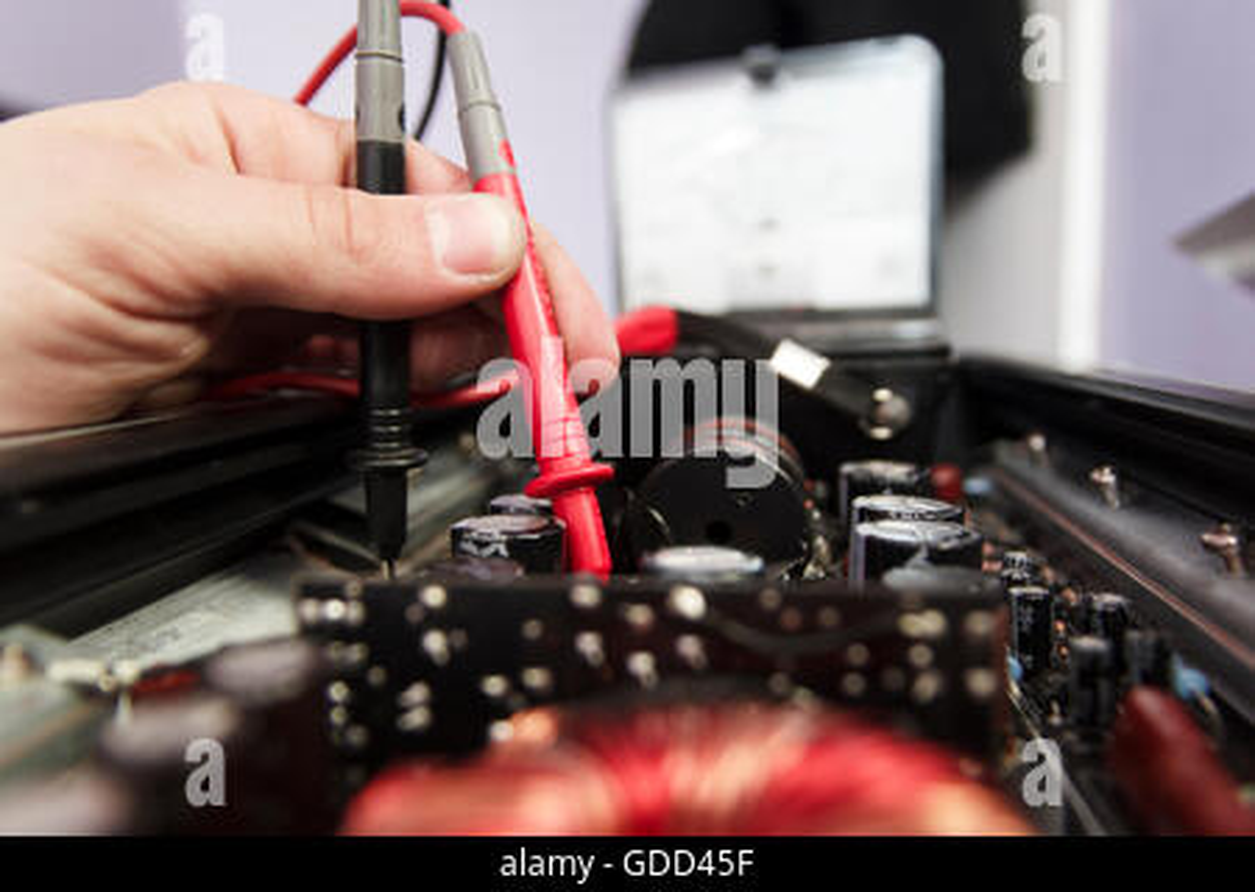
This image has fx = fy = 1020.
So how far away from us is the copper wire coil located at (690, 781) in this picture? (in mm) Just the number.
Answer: 102
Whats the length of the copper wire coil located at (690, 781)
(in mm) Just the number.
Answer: 65
